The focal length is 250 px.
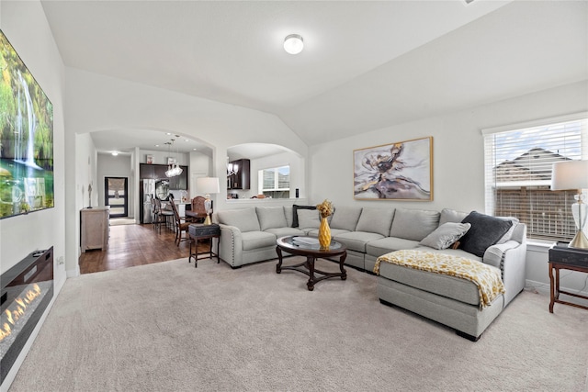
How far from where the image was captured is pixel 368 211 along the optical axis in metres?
4.43

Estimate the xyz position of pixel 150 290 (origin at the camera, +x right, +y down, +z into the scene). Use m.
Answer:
(-1.68, 1.11, 2.94)

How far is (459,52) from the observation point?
2807 millimetres

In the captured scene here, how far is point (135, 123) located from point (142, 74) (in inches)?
28.6

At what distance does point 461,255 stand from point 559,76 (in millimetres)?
2208

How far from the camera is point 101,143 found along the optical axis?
8.05m

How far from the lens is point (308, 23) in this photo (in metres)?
2.47

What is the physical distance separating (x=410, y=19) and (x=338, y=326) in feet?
9.51

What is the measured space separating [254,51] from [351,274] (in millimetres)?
3125

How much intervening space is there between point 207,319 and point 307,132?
4303 millimetres

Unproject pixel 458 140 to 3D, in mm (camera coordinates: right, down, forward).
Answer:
(2385, -811, 3633)

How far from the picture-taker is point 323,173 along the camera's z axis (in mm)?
5734

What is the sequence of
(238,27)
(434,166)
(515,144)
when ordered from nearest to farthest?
(238,27)
(515,144)
(434,166)

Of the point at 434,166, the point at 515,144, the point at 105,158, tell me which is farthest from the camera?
the point at 105,158

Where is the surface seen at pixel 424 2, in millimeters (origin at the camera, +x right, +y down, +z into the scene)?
(1134, -1679, 2176)

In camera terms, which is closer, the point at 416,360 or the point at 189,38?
the point at 416,360

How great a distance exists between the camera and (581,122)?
2.71 m

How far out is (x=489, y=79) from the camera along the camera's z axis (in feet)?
9.84

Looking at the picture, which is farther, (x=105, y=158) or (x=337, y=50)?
(x=105, y=158)

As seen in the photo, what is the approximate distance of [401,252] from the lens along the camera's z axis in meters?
2.67

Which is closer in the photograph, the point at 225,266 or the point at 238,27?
the point at 238,27

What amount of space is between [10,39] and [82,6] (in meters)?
1.09

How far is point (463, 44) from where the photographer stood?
8.86 ft
